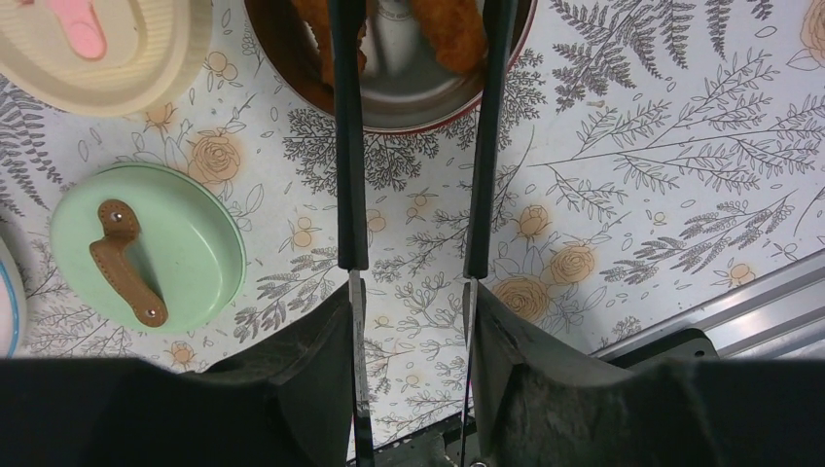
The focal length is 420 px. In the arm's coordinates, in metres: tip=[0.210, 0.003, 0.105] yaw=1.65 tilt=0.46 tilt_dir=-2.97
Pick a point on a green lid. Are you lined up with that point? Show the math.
Green lid: at (184, 255)
Spot straight below the gripper: (423, 197)
Error right in the image ≈ -0.138 m
Error up in the image ≈ -0.028 m
Image right, in the arm's axes = (cos(yaw), sin(yaw)) = (cos(1.65), sin(1.65)) = (-0.079, 0.997)
Image up, in the arm's axes = (-sin(yaw), cos(yaw)) = (-0.997, -0.079)
Move = error right × image right + error up × image up = -0.138 × (-0.079, 0.997) + (-0.028) × (-0.997, -0.079) = (0.039, -0.135) m
Target = tip + move = (0.210, 0.003) + (0.039, -0.135) = (0.249, -0.132) m
Distance to move = √(0.039² + (-0.135)²) = 0.141 m
Lined up (within 0.02 m)? 0.141 ≥ 0.02, so no
